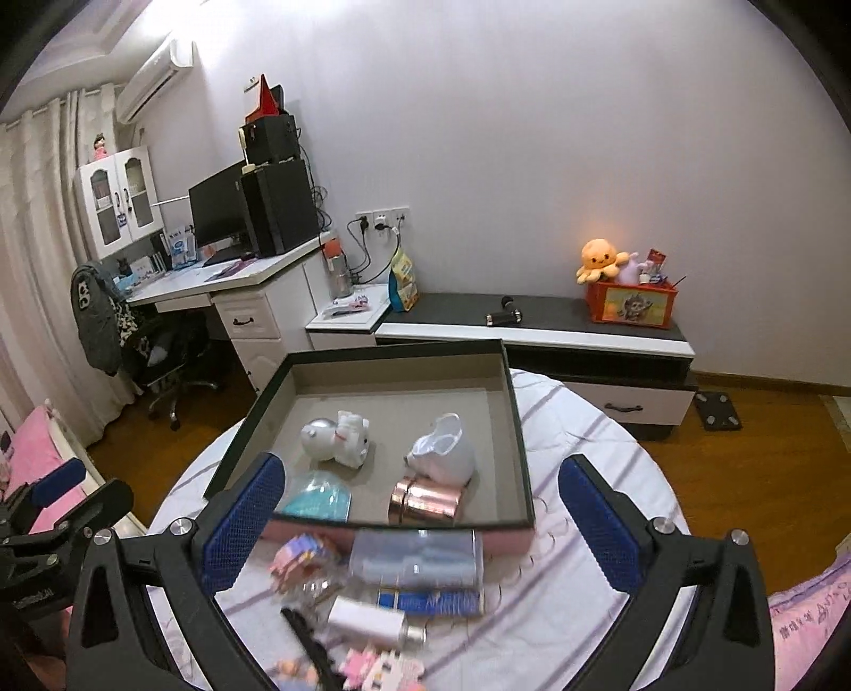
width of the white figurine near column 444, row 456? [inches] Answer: 2.1 inches
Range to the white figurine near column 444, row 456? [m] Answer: 0.252 meters
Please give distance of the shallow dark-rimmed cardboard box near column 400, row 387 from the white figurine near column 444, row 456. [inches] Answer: 6.7 inches
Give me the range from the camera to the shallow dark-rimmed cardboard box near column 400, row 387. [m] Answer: 0.411 meters
